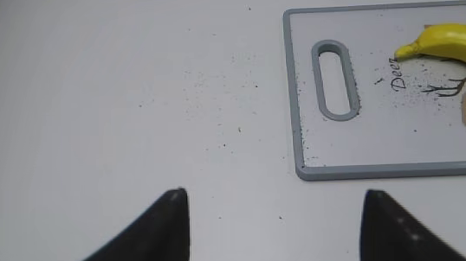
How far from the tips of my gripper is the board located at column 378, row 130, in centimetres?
29.0cm.
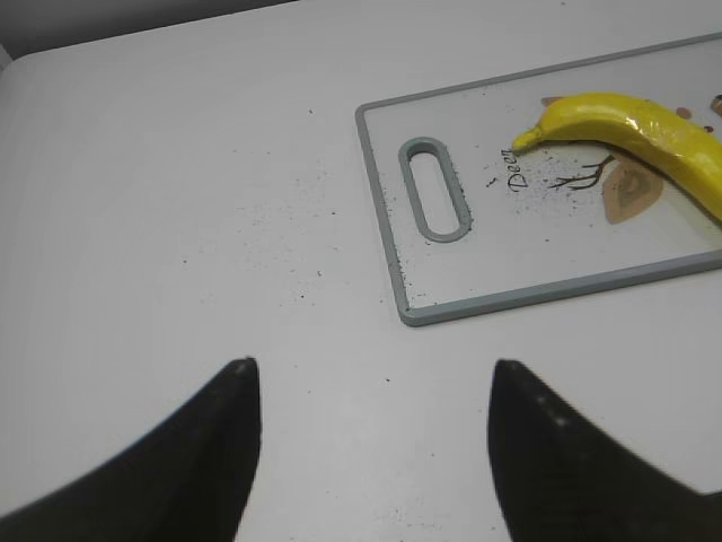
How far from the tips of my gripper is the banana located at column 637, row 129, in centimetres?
36.2cm.
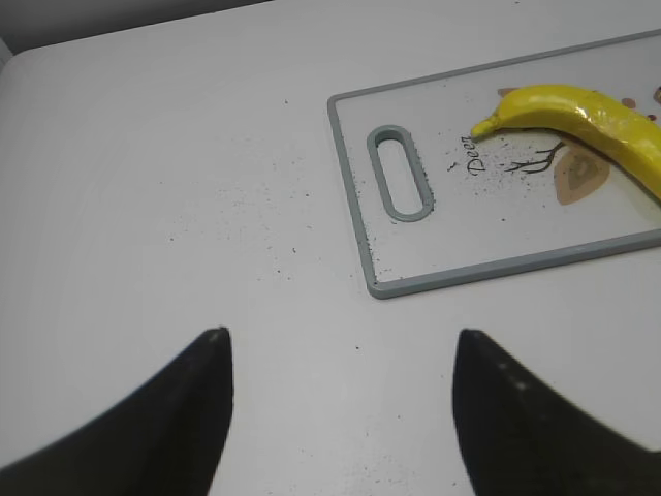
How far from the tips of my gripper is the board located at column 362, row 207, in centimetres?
29.8cm.
